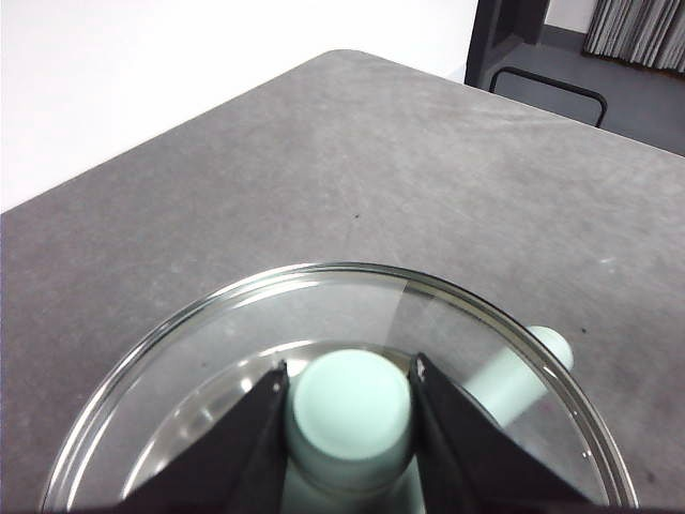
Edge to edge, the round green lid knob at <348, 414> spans one inch.
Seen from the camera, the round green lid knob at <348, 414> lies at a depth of four inches.
